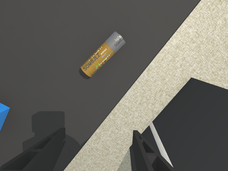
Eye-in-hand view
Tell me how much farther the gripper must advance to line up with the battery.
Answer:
7.7 centimetres
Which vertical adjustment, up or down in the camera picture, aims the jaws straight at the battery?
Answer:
up
